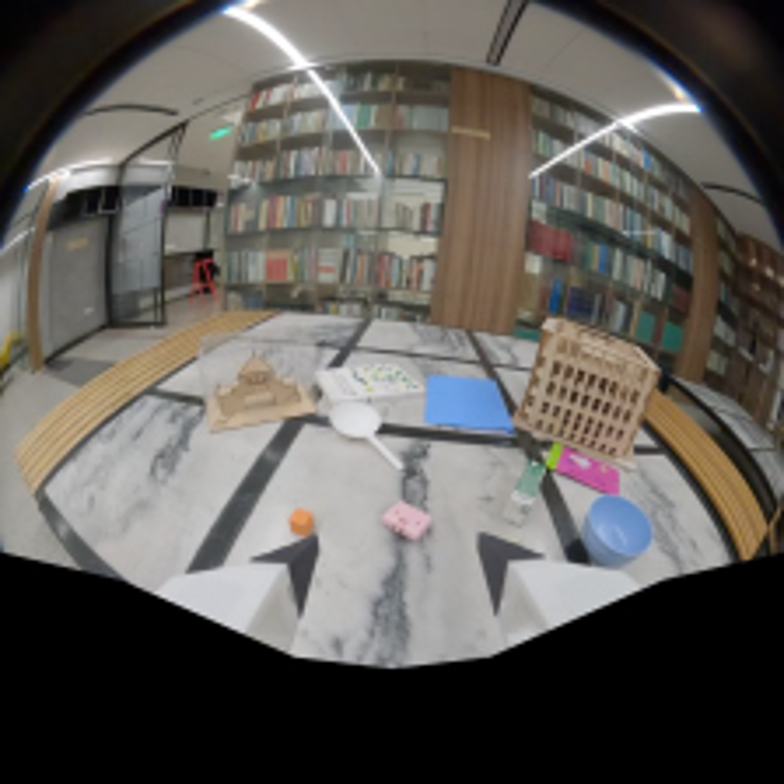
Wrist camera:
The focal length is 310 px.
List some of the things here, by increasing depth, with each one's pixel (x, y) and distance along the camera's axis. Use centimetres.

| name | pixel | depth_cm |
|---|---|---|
| blue bowl | [614, 533] | 39.9 |
| orange cube | [302, 523] | 40.5 |
| pink block | [404, 519] | 44.6 |
| green bottle | [523, 498] | 45.0 |
| pink card | [586, 470] | 59.1 |
| wooden basket | [589, 390] | 63.8 |
| white ladle | [348, 418] | 71.3 |
| wooden building model | [257, 397] | 72.0 |
| blue folder | [477, 404] | 85.4 |

